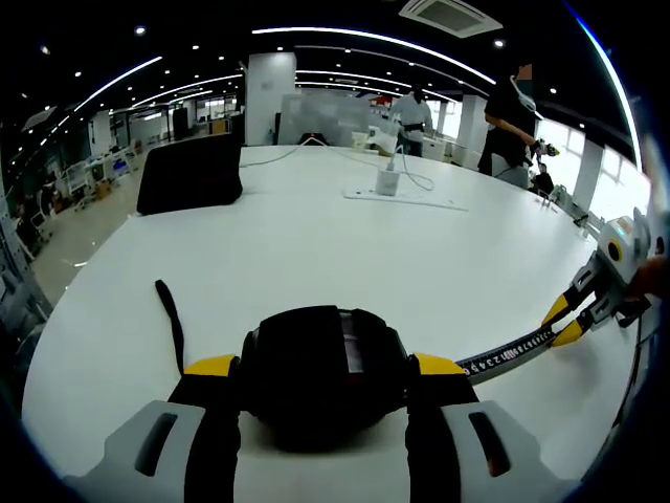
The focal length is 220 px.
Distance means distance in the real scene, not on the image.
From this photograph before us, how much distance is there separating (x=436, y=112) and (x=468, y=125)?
1.057m

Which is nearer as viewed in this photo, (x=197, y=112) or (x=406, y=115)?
(x=406, y=115)

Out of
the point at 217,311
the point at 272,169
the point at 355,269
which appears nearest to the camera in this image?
the point at 217,311

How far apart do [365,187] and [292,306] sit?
14.86 inches

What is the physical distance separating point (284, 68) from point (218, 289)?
6018 mm

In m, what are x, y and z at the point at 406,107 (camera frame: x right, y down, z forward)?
(1.061, -2.015, 2.402)

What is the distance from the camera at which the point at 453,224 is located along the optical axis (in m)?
0.383

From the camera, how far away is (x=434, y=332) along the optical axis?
0.613ft

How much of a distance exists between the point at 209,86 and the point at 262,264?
6188 millimetres

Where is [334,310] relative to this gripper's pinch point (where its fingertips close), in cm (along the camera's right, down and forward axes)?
(-0.1, -3.4, -2.0)

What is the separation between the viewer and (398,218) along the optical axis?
376mm

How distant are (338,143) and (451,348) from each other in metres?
1.071

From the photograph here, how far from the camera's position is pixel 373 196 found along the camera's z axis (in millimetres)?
447

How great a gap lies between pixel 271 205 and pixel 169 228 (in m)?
0.192

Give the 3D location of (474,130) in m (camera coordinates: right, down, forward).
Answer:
(3.936, -3.361, 4.311)

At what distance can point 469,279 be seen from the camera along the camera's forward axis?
0.829 feet

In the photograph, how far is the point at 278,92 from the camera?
428.4cm

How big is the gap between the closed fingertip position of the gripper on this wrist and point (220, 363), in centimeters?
6.2

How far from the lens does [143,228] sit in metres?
0.302

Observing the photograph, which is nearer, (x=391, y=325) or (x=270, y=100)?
(x=391, y=325)

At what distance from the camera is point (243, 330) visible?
0.587 feet

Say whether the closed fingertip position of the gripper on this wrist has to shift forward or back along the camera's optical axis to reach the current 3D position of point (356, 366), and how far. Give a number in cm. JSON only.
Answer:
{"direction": "back", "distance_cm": 3.8}

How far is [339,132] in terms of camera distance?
100.0 centimetres

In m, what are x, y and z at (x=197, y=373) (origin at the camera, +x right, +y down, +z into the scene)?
(-0.060, 0.054, 0.077)

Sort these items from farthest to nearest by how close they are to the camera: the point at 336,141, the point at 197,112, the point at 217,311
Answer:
the point at 197,112, the point at 336,141, the point at 217,311

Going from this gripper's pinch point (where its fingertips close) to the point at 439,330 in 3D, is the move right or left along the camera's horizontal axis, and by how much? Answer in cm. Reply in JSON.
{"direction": "right", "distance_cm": 10.4}
